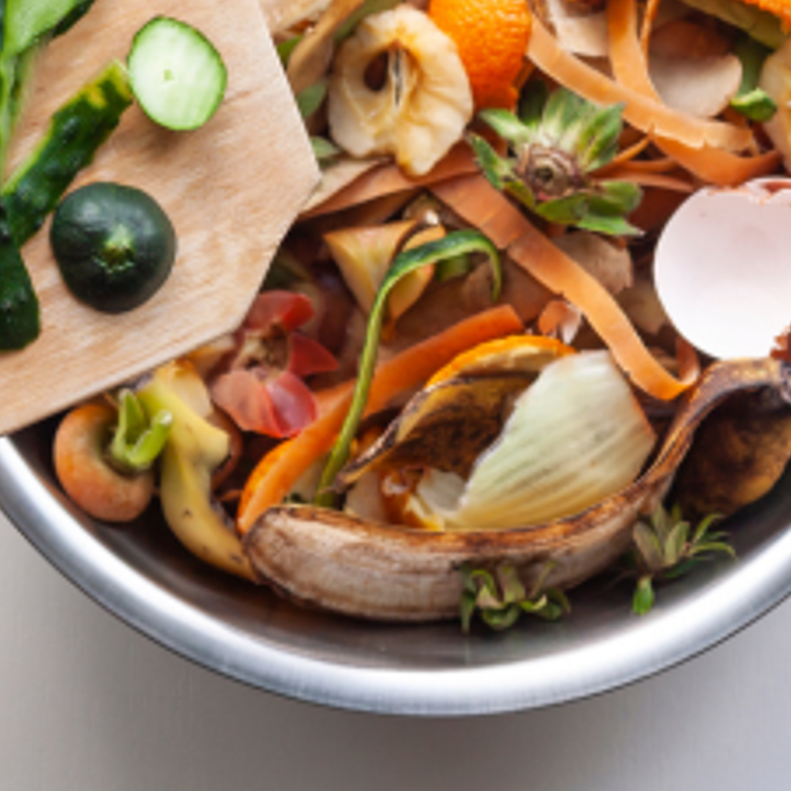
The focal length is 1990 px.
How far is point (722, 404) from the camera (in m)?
0.498
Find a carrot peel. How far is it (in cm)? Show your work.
Pixel: (561, 278)
Edge pixels: (453, 180), (680, 393)
Apparent size = √((680 - 453)² + (393 - 180)²) = 311 px
Physical size ≈ 8.2 cm
Distance from the camera = focal length · physical size / apparent size = 1990 · 8.2 / 311 = 52.5 cm
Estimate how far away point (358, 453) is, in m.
0.527
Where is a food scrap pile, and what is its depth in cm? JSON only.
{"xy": [523, 166], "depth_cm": 51.9}
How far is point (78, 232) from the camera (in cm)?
45.8
